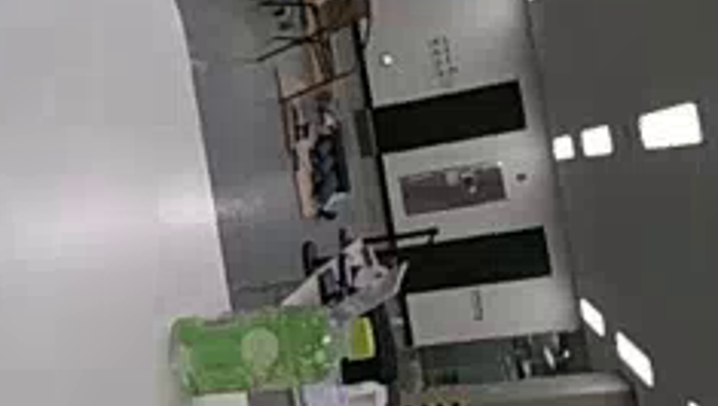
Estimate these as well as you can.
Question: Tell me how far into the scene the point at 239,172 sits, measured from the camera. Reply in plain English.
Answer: In this image, the depth of the point at 239,172 is roughly 373 centimeters.

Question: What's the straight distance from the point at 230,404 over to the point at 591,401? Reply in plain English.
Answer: A straight line from the point at 230,404 to the point at 591,401 would be 762 centimeters long.

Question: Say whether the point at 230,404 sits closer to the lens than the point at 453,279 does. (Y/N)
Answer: Y

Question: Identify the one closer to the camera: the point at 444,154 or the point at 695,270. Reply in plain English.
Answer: Of the point at 695,270 and the point at 444,154, the one nearer the lens is the point at 695,270.

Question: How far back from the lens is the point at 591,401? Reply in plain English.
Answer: The photo places the point at 591,401 at a depth of 751 centimeters.

